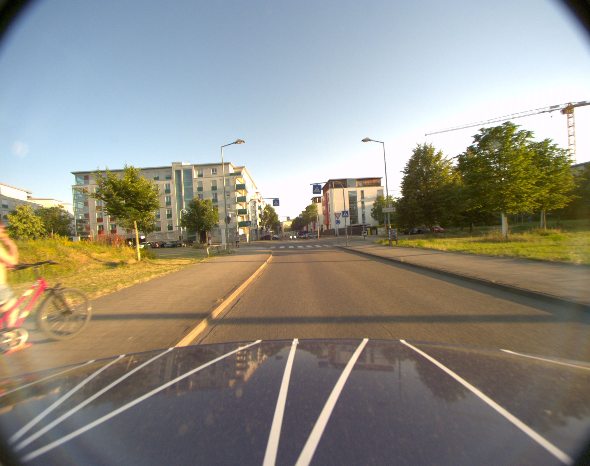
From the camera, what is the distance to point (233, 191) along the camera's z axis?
47.2 m

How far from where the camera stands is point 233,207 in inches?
1860

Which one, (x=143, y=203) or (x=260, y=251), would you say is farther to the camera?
(x=260, y=251)

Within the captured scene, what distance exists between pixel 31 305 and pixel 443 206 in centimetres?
2657

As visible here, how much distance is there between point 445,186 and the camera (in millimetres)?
21121

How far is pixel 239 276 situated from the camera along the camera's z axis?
7681 millimetres

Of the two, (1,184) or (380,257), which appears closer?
(380,257)

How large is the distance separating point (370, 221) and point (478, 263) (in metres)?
48.5

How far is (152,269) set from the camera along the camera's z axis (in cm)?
1050

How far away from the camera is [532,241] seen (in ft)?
43.4

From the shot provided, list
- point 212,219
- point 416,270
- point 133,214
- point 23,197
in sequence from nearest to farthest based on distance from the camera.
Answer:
point 416,270
point 133,214
point 212,219
point 23,197

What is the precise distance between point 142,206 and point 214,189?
1555 inches

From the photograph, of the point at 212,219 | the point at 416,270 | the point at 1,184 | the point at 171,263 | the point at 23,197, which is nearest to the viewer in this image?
the point at 416,270

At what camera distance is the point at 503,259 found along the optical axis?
27.1 feet

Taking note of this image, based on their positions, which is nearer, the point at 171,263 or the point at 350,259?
the point at 350,259

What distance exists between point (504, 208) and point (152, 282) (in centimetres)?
2134

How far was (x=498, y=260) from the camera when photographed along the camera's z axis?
323 inches

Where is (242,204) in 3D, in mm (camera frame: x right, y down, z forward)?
(-13195, -7474, 50494)

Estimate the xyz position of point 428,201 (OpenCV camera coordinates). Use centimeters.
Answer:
(1405, -361, 2198)

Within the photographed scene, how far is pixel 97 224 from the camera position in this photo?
156 feet

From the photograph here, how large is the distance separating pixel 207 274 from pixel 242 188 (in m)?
41.1

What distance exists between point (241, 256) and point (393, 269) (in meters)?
9.92

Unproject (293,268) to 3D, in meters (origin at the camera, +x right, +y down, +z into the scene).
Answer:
(-0.14, 1.52, 9.49)
